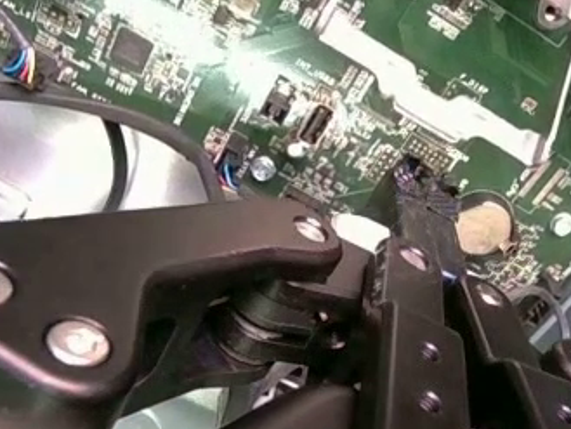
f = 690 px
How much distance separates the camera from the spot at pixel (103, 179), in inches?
I'd say 9.9 in.

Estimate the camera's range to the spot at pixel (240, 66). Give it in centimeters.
Roughly 21.3 cm from the viewpoint.

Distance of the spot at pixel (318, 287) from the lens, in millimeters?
115 mm or so.

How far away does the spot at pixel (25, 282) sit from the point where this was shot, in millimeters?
The spot at pixel (25, 282) sits about 76 mm away.

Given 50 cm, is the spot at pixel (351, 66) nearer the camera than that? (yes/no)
Yes

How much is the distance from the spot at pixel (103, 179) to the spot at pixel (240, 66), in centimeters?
It's about 7.1 cm.

